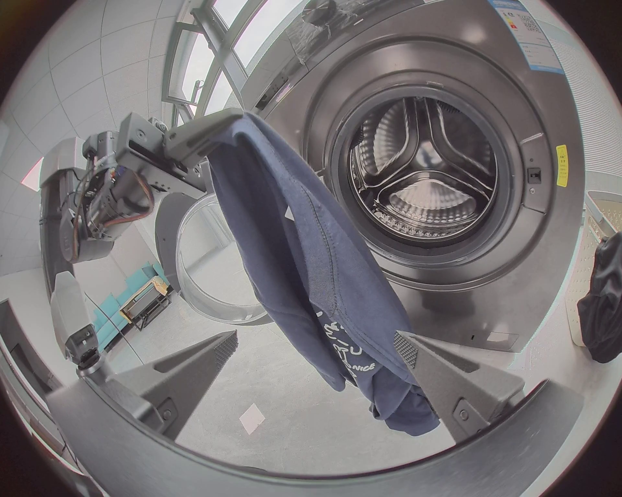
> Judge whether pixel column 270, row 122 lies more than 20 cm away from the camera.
yes
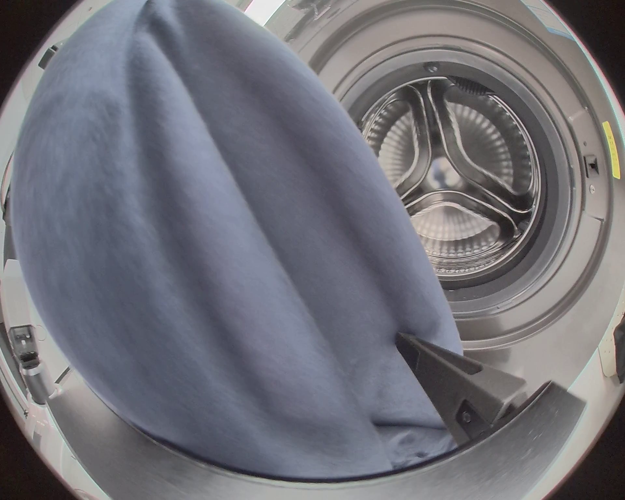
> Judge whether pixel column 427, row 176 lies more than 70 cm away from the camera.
no
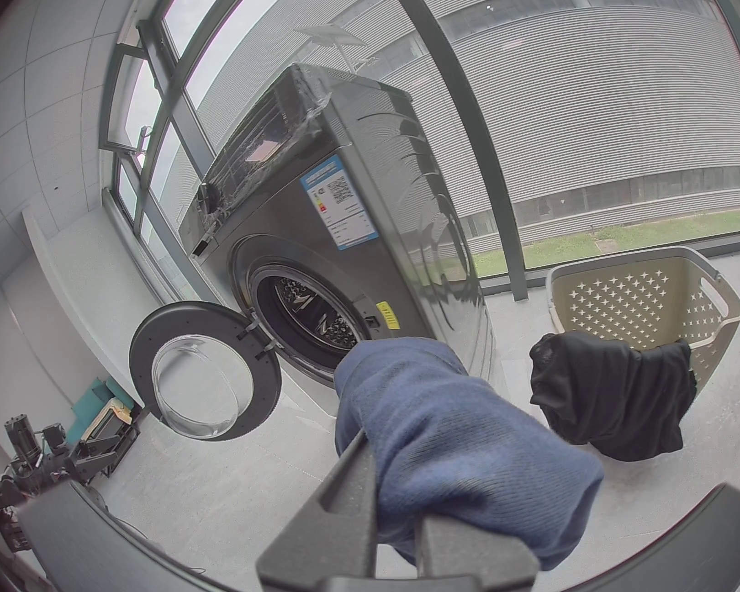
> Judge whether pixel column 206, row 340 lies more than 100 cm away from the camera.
no
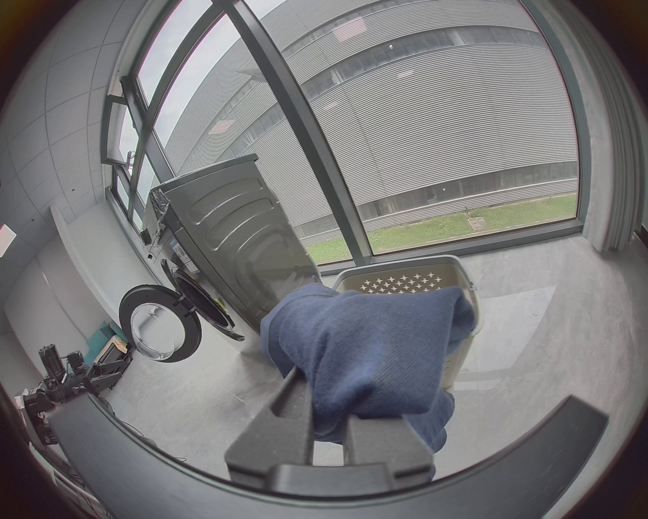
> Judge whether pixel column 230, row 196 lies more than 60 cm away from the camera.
no
